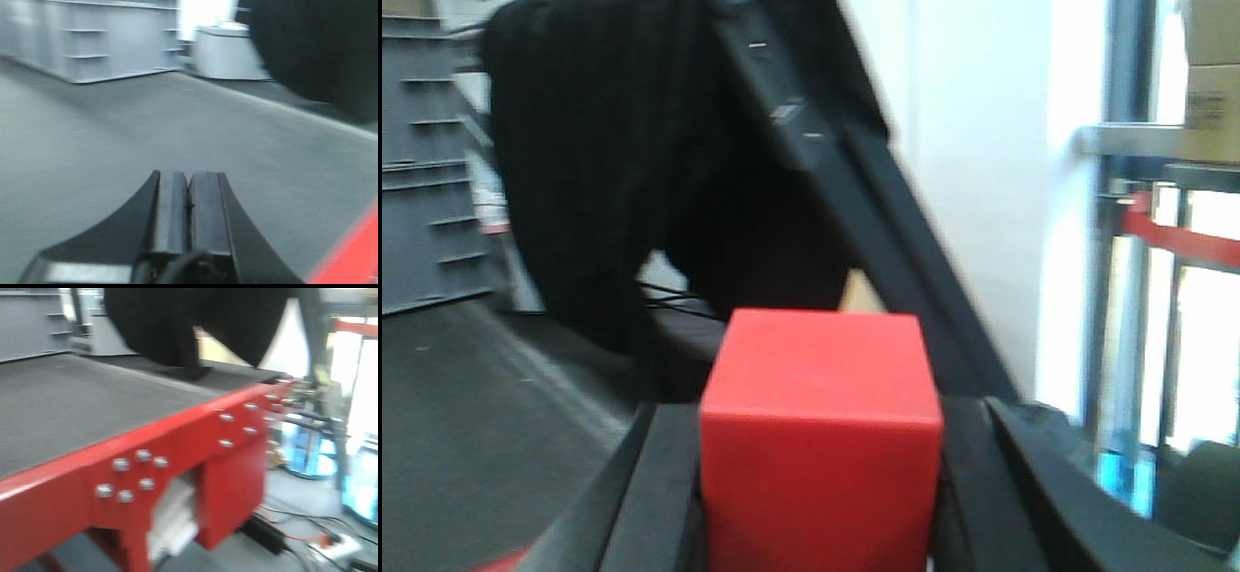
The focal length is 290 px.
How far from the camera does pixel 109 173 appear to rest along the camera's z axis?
0.37 meters

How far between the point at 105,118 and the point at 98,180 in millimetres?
227

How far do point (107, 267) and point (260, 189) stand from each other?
0.33 m

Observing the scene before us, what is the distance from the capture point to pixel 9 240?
26.3 cm

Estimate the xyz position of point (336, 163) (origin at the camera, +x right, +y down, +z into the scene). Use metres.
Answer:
(0.242, 0.054, 0.459)

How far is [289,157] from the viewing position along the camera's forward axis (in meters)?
0.47

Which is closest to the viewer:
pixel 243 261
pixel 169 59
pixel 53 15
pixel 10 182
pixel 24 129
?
pixel 243 261

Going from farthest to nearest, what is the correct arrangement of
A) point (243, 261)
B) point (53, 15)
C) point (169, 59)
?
point (169, 59), point (53, 15), point (243, 261)

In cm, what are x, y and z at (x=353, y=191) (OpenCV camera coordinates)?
(22.7, 8.3, 38.9)

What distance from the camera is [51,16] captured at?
2.293ft

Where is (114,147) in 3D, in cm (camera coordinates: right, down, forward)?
(-10.4, 2.8, 44.5)

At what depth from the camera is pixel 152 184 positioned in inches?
3.98

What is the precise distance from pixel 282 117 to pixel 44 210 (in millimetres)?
525

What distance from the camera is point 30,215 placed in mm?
296

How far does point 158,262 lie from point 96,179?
0.30 meters

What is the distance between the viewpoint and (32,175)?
1.195 feet

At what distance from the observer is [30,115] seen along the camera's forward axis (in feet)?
1.80

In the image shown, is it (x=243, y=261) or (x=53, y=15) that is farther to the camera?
(x=53, y=15)

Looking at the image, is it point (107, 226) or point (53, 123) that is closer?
point (107, 226)

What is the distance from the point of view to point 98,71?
0.80 m

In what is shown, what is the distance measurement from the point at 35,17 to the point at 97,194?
0.63 meters

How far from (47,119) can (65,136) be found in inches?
3.38

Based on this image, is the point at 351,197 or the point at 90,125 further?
the point at 90,125
